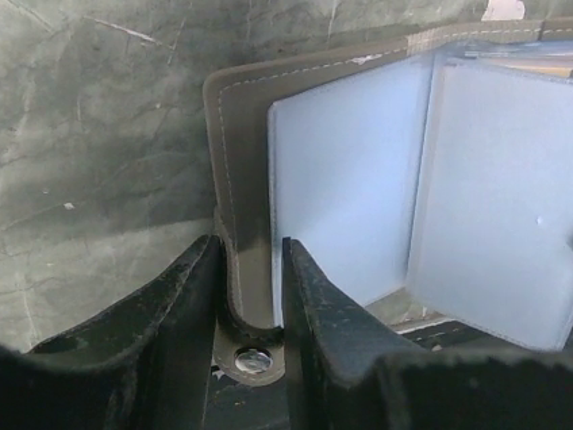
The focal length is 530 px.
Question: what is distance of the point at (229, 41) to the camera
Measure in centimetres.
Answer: 13.2 centimeters.

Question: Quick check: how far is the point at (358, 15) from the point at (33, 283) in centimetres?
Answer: 12.0 centimeters.

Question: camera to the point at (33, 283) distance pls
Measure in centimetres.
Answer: 15.4 centimeters.

